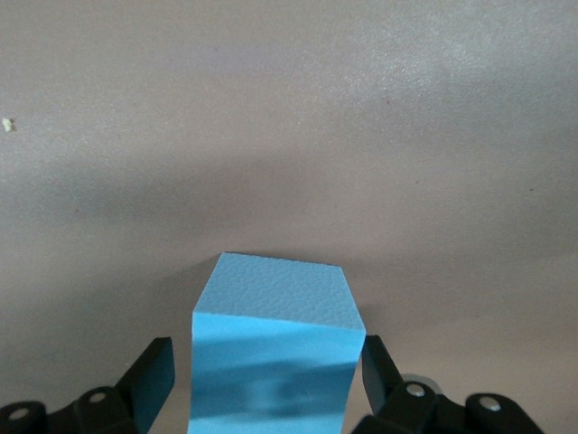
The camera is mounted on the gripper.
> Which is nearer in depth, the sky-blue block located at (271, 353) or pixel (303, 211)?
The sky-blue block located at (271, 353).
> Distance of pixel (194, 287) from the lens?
175 millimetres.
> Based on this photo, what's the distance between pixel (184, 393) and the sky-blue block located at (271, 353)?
95 millimetres.
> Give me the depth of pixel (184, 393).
187 millimetres.
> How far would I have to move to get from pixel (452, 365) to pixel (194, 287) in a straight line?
145 millimetres.
